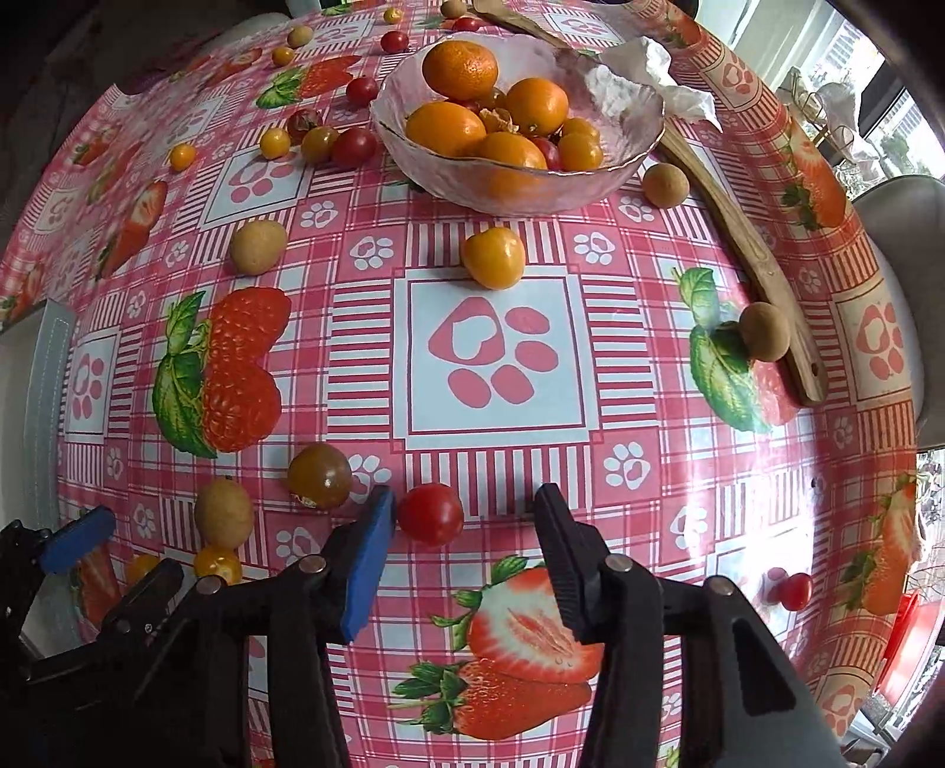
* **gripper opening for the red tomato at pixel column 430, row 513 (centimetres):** 2
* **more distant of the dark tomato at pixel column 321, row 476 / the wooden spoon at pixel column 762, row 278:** wooden spoon
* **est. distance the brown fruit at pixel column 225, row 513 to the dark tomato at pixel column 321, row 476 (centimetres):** 4
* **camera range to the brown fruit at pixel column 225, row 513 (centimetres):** 11
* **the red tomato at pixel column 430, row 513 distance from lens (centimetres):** 11
